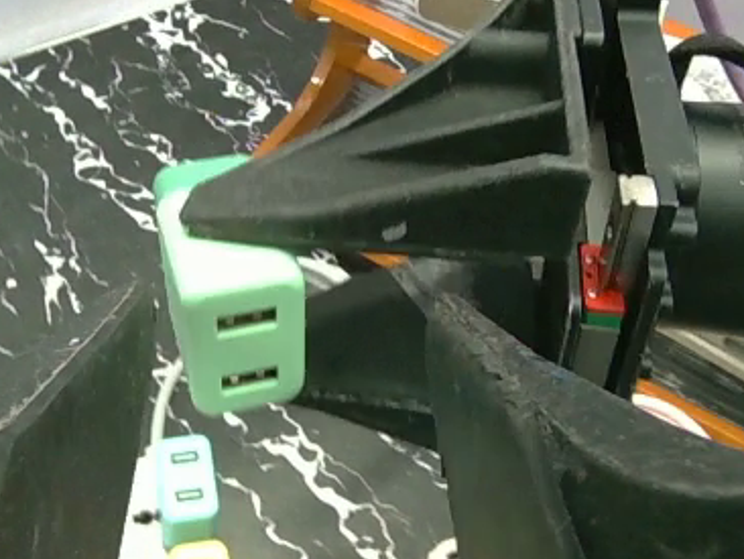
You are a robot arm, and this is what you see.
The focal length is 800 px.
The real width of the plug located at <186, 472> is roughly 2.6 centimetres.
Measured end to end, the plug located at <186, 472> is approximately 4.5 centimetres.
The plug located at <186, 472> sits 36.2 centimetres from the camera.
